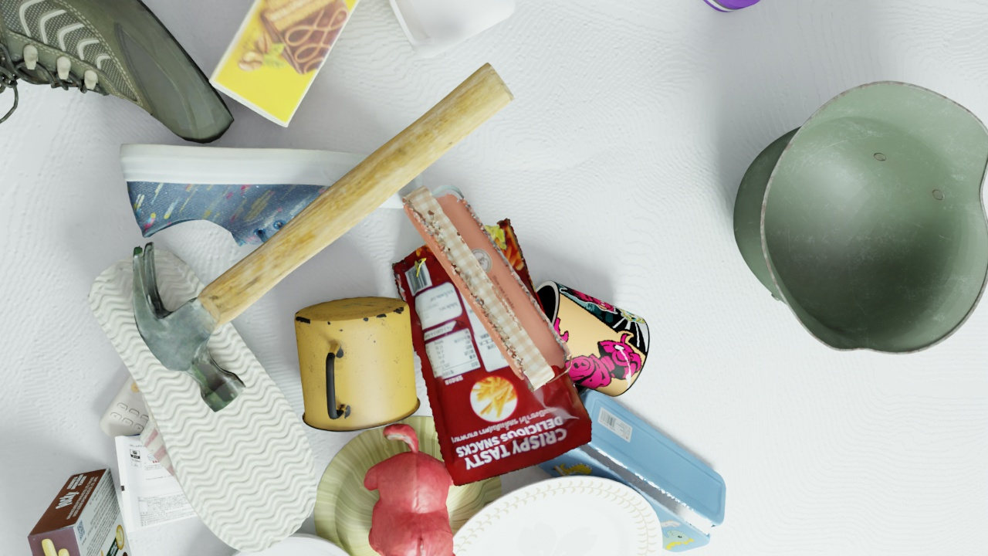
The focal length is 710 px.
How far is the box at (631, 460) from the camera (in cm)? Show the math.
Opposite edges: (566, 452), (707, 544)
Real size across the line of sight ≈ 17.5 cm
Size in the image = √((707 − 566)² + (544 − 452)²) = 168 px
Depth = focal length × real size ÷ size in the image = 710 × 17.5 ÷ 168 = 74.0 cm
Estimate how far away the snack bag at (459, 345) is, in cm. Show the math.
Opposite edges: (425, 247), (499, 475)
Real size across the line of sight ≈ 20.7 cm
Size in the image = √((499 − 425)² + (475 − 247)²) = 240 px
Depth = focal length × real size ÷ size in the image = 710 × 20.7 ÷ 240 = 61.2 cm
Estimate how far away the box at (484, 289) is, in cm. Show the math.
Opposite edges: (422, 187), (553, 379)
Real size across the line of sight ≈ 18.4 cm
Size in the image = √((553 − 422)² + (379 − 187)²) = 232 px
Depth = focal length × real size ÷ size in the image = 710 × 18.4 ÷ 232 = 56.3 cm
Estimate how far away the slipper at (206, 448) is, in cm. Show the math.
Opposite edges: (122, 259), (267, 548)
Real size across the line of sight ≈ 26.8 cm
Size in the image = √((267 − 122)² + (548 − 259)²) = 323 px
Depth = focal length × real size ÷ size in the image = 710 × 26.8 ÷ 323 = 58.9 cm
